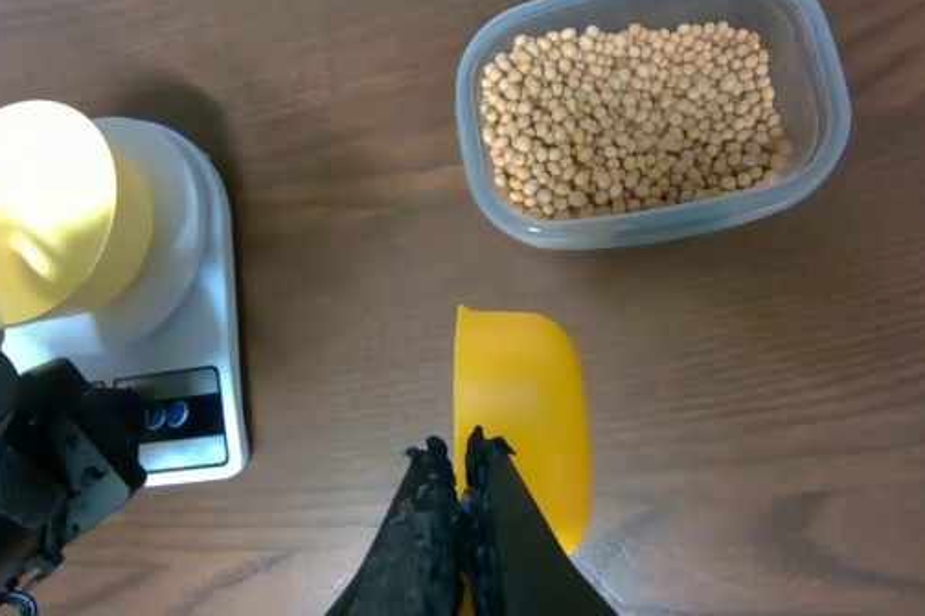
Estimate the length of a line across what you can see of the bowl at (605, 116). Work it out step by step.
Physical size ≈ 16.0 cm
Edges: (462, 145), (841, 69)
Size in pixels = √((841 - 462)² + (145 - 69)²) = 387 px
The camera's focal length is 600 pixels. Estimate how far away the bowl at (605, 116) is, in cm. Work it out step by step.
Distance from the camera = focal length × physical size / size in pixels = 600 × 16.0 / 387 = 24.8 cm
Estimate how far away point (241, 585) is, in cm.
32.8
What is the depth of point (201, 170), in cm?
34.9
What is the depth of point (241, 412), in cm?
33.2
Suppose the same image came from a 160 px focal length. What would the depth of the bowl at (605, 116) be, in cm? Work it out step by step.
Distance from the camera = focal length × physical size / size in pixels = 160 × 16.0 / 387 = 6.6 cm
